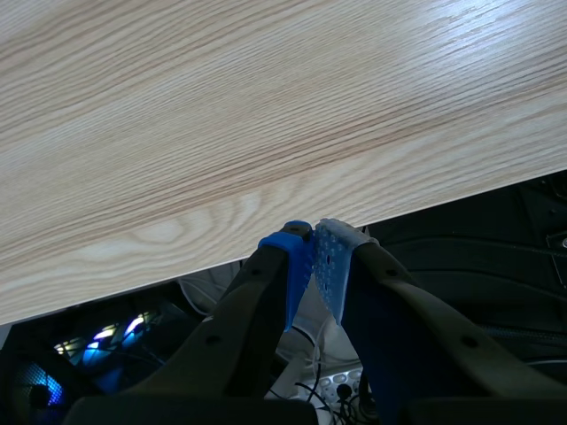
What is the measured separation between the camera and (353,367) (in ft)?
2.953

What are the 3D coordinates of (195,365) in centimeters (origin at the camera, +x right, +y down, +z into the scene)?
(-1.6, 2.6, 6.1)

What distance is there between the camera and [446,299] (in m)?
0.376

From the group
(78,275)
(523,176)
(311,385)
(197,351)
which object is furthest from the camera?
(311,385)

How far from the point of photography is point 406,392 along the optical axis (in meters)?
0.076

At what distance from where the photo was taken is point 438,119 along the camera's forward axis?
16.7 centimetres

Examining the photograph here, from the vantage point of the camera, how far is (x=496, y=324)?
0.355 meters

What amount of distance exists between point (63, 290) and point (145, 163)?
10.6 cm

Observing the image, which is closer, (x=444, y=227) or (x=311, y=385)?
(x=444, y=227)

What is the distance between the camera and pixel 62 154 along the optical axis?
0.234 m

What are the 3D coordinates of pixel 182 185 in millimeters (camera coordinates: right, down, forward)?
(-61, -20, 207)

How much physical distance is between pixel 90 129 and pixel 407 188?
201 mm

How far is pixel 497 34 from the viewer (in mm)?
160

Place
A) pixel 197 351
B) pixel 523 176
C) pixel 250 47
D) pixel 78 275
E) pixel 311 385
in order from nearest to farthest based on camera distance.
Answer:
pixel 197 351, pixel 523 176, pixel 250 47, pixel 78 275, pixel 311 385

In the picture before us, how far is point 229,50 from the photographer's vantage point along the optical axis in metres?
0.199

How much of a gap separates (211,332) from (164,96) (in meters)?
0.182

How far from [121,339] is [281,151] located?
847 mm

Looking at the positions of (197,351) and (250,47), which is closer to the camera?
(197,351)

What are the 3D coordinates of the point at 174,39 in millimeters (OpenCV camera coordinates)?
(-67, -110, 210)

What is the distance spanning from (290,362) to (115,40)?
2.661 feet

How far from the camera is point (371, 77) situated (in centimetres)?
17.7

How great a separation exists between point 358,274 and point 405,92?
117 mm

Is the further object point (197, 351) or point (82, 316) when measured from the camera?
point (82, 316)
